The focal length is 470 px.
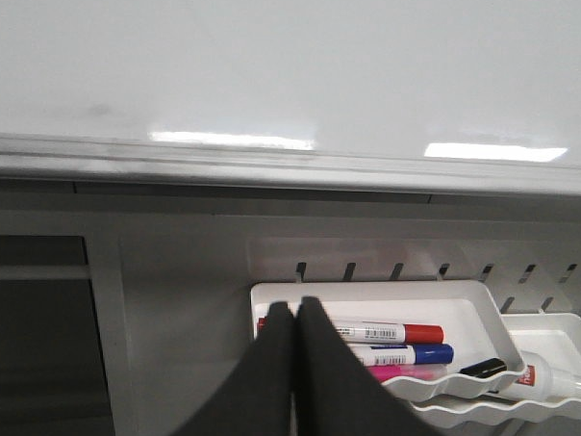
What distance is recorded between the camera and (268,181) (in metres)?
0.253

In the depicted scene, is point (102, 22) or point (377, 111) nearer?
point (102, 22)

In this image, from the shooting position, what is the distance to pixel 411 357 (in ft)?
1.176

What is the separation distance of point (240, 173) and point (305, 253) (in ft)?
0.403

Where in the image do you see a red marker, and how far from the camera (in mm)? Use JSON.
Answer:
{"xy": [390, 331], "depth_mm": 372}

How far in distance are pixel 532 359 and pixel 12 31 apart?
41.6cm

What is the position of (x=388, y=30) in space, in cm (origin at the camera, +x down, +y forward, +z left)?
(-10.6, 26.4, -5.5)

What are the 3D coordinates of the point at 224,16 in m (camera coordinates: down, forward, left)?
(-0.105, 0.245, 0.034)

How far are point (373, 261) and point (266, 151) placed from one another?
0.157 meters

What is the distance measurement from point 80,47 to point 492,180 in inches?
9.43

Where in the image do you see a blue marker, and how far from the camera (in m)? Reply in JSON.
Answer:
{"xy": [409, 353], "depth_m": 0.360}

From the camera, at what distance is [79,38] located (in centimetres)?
23.3

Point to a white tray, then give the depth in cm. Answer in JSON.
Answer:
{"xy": [467, 308], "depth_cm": 40.8}

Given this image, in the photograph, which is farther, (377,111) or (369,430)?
(377,111)

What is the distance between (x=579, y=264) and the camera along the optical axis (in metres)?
0.414

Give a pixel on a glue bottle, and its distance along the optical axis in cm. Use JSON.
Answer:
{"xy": [553, 378], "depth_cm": 37.8}

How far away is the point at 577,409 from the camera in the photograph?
395 millimetres

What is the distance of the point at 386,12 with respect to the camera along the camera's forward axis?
0.863ft

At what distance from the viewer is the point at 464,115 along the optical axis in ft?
0.917

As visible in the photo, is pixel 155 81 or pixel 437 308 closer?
pixel 155 81

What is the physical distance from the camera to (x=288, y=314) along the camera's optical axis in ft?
0.339

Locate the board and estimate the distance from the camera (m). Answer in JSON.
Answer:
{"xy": [293, 53], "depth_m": 0.255}
